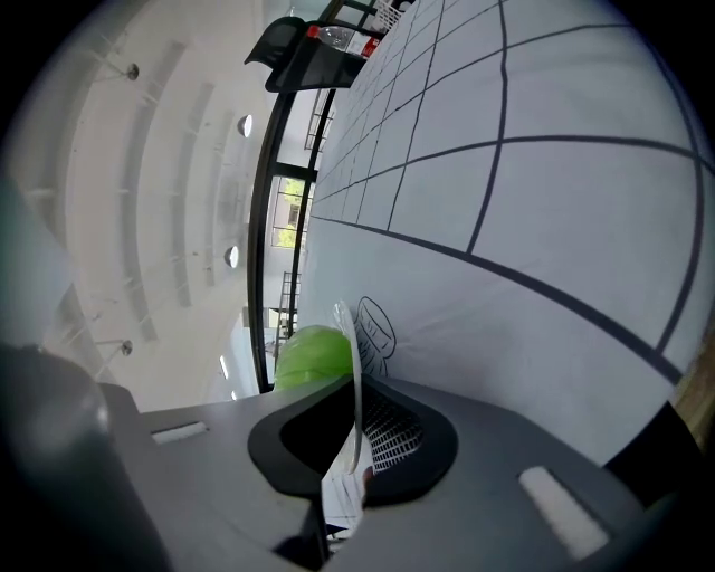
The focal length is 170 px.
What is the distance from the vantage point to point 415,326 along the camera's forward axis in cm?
9.1

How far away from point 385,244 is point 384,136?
0.116 meters

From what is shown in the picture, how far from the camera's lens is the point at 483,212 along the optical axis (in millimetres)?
57

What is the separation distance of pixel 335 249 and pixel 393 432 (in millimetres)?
233

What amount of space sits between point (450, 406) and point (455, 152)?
0.405 ft

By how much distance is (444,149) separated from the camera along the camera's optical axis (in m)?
0.072

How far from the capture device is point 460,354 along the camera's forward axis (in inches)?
2.48

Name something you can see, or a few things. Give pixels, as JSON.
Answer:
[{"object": "table", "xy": [536, 202]}, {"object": "vegetable", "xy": [314, 352]}]

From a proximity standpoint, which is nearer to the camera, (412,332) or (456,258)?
(456,258)

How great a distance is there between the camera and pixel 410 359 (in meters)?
0.091

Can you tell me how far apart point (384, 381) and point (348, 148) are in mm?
346

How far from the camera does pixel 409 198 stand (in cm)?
10.1

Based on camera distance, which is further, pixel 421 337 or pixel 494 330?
pixel 421 337

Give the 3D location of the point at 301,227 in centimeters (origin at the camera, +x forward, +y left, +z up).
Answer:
(76.8, 27.9, 29.5)

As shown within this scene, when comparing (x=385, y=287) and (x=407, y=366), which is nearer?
(x=407, y=366)

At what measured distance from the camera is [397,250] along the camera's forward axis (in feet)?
0.366

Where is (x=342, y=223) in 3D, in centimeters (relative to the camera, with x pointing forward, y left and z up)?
(23.4, 2.4, 9.3)

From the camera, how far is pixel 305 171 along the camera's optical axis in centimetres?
67.2
